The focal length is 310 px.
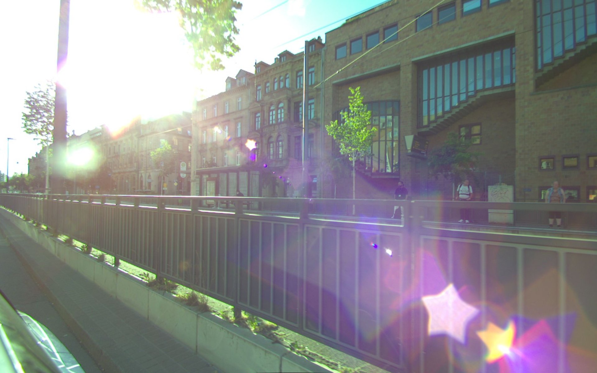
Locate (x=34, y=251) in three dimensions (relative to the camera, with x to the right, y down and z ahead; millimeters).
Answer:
(-5930, 1471, 7109)

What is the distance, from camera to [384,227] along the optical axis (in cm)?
1188

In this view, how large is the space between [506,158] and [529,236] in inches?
772

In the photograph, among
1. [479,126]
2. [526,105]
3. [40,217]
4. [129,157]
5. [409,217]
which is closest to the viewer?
[40,217]

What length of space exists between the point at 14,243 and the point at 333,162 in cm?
2239

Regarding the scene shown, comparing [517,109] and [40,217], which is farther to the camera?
[517,109]

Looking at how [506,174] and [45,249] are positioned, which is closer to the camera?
[45,249]

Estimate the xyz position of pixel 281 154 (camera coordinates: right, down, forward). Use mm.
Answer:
(-1402, -3537, 35955)

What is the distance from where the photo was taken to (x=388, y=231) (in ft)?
34.6

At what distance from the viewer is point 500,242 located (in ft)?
26.5

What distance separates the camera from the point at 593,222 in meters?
9.99

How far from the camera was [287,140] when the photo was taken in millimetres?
35339

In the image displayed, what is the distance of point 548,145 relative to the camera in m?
20.6

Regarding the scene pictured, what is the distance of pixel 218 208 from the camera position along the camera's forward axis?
68.9 feet

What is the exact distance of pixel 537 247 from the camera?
7721 millimetres

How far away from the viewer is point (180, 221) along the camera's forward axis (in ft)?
45.7

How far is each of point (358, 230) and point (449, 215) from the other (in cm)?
434

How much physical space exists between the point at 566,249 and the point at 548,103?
18278mm

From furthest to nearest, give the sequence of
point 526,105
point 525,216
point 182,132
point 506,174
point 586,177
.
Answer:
point 182,132
point 506,174
point 526,105
point 586,177
point 525,216

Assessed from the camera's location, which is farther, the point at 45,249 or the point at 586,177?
the point at 586,177

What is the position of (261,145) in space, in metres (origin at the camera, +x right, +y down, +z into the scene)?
(-4.07, -4.93, 39.58)

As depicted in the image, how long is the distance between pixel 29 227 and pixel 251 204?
11.4m

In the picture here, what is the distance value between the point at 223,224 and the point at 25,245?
6.23 m
